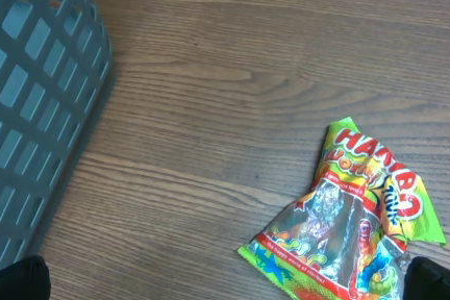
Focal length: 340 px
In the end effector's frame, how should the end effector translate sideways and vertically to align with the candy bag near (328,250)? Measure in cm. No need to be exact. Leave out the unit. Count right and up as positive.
8, -11
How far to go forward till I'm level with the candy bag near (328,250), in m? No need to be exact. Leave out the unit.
0.13
